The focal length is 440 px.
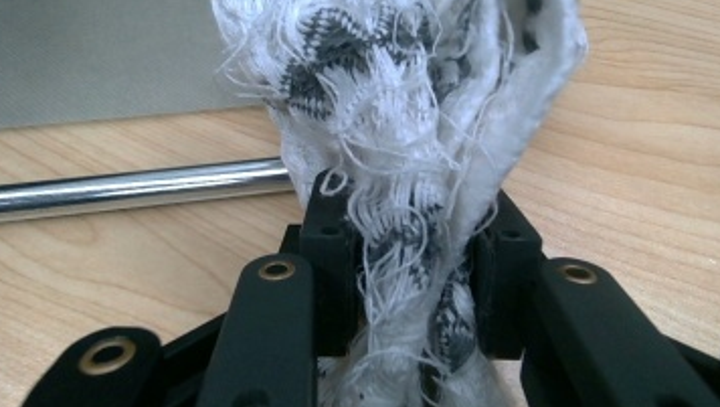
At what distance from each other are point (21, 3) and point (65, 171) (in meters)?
0.087

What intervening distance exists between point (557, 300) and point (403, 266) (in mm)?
25

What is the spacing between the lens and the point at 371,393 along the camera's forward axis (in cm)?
7.5

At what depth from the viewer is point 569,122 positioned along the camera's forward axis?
145mm

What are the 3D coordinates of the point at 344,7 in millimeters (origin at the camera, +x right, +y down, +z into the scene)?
(-3, -34, 76)

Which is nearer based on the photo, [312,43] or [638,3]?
[312,43]

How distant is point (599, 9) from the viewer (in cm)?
17.8

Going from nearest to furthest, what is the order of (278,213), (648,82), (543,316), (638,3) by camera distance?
(543,316) < (278,213) < (648,82) < (638,3)

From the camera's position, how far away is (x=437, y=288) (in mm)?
77

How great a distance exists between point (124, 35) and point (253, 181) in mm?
85

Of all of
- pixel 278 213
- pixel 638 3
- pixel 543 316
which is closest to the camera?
pixel 543 316

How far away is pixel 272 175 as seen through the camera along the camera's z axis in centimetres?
12.2

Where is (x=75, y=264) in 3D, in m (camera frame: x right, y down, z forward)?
(-0.072, 0.015, 0.113)

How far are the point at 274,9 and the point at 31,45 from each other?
12.6 cm

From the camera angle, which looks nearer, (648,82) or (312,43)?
(312,43)

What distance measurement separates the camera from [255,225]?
12.1 centimetres

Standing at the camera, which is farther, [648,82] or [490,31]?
[648,82]

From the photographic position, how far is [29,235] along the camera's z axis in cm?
11.6

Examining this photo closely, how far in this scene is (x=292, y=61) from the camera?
7.7cm

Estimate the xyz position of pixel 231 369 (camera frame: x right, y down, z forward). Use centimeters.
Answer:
(-1.5, 1.9, 5.1)

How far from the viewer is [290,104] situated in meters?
0.080

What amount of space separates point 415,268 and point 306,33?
4.5cm

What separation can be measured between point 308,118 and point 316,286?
30 mm
